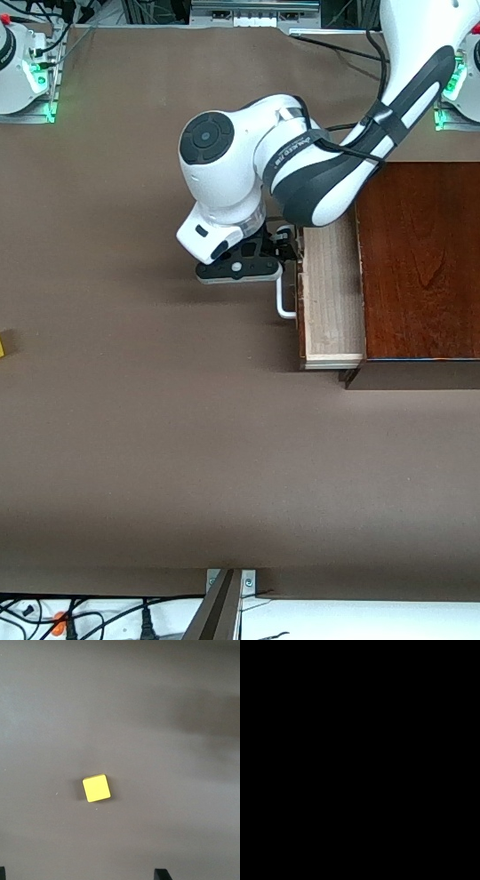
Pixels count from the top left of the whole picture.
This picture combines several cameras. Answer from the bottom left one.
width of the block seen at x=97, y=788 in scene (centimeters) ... 5.2
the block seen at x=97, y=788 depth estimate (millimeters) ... 535
